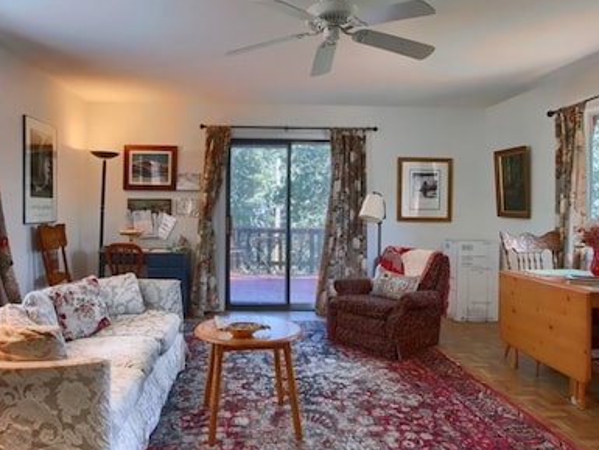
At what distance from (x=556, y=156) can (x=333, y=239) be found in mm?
2288

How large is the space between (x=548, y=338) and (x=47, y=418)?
9.95 ft

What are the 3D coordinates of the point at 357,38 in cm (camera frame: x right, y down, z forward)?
(33, -109, 276)

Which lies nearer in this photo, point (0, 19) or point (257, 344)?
point (257, 344)

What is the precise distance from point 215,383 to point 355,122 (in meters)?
3.97

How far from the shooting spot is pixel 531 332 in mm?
3463

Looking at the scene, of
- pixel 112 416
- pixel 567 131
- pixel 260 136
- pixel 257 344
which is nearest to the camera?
pixel 112 416

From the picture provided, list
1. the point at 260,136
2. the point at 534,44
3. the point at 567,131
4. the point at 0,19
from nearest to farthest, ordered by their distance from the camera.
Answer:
the point at 0,19 → the point at 534,44 → the point at 567,131 → the point at 260,136

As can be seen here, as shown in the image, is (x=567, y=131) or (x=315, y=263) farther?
(x=315, y=263)

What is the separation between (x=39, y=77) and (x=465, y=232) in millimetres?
4909

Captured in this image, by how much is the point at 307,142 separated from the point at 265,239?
49.1 inches

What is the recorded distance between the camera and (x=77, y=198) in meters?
5.02

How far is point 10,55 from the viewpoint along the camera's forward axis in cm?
357

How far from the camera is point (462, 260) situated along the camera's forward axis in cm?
536

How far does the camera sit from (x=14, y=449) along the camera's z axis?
1.61 metres

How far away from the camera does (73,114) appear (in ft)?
16.0

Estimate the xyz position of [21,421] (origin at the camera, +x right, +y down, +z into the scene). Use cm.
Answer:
(-100, 70, 160)

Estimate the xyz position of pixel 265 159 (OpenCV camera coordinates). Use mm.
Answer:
(-424, -778, 5561)

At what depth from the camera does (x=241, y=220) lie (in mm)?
5535

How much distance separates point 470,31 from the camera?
330 centimetres

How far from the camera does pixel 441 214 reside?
228 inches

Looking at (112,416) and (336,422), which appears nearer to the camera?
(112,416)

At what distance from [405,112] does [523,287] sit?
2.81 meters
